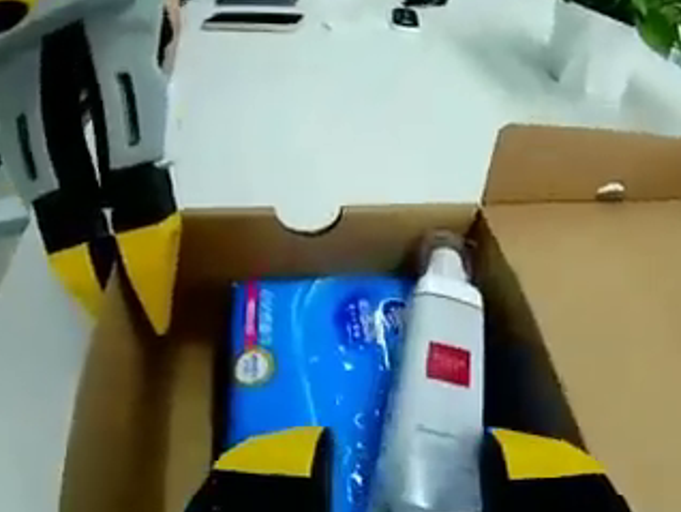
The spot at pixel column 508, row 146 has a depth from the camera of 176 mm.
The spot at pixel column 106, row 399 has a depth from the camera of 136 mm.
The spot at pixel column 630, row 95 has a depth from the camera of 599 mm.
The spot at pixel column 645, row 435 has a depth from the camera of 113 mm.
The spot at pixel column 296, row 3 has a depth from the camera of 777 mm.
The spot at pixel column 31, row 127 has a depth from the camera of 137 mm.
